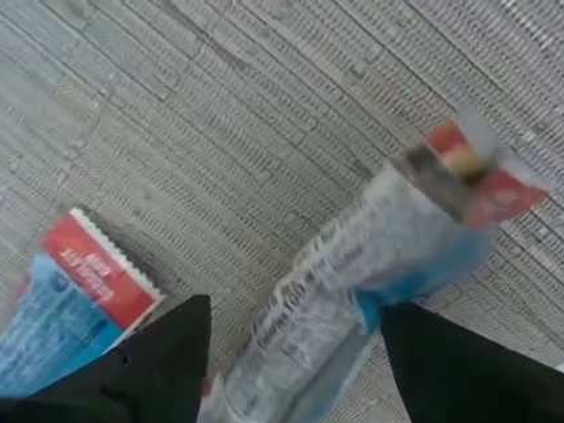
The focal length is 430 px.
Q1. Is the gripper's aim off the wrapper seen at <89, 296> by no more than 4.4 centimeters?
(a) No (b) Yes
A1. (a)

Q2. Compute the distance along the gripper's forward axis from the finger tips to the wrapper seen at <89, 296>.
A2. 1.2 centimeters.

